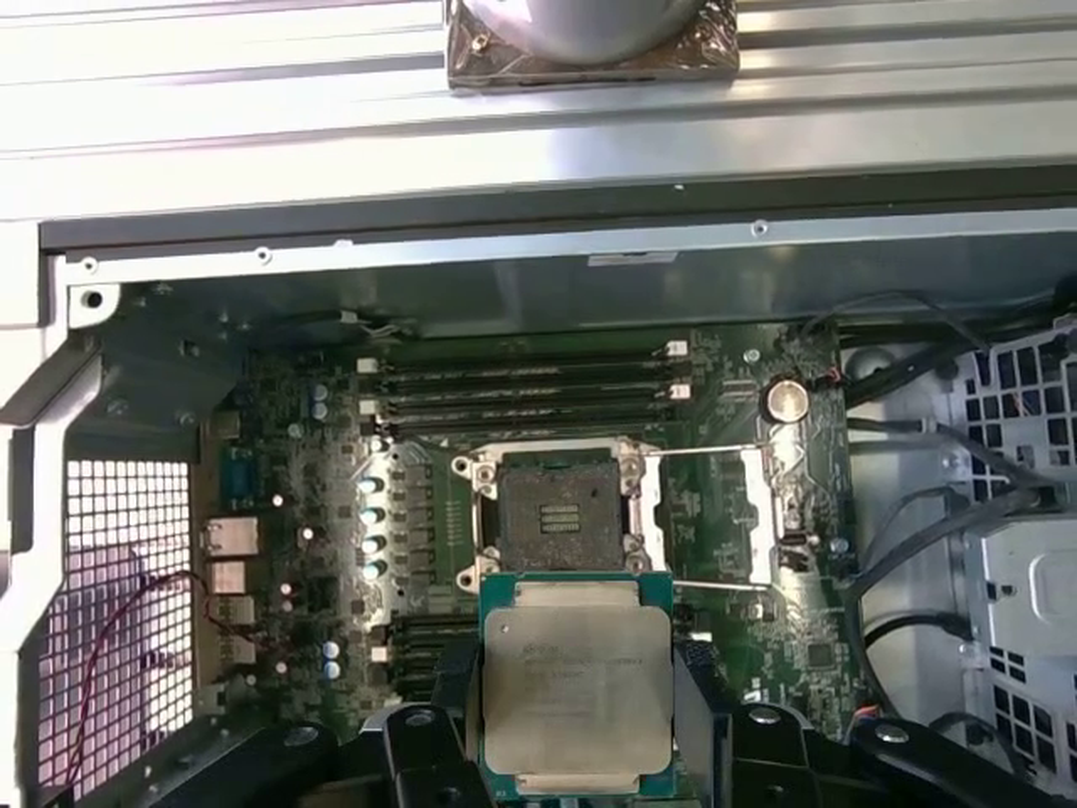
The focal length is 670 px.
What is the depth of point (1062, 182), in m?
0.181
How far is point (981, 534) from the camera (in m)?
0.244
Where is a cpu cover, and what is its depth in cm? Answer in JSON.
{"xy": [716, 514], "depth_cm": 32.4}
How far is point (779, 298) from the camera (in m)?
0.289
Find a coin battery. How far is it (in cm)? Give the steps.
Position in the image: (786, 403)
Endpoints: (763, 401), (808, 401)
Span in pixels = 808 − 763 = 45 px
Real span ≈ 2.2 cm
Depth = focal length × real span / span in pixels = 670 × 2.2 / 45 = 32.8 cm
